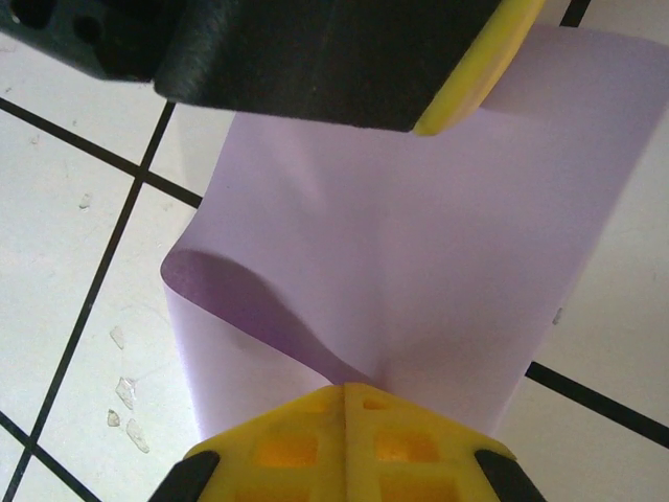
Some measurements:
Along the approach direction, how far is the pale lavender paper near (408, 264) past the fingertips? 0.023m
In the gripper's camera frame: up or down to point at the pale lavender paper near (408, 264)? up
By how much, and which way, is the pale lavender paper near (408, 264) off to the side of the gripper? right by 0.016m
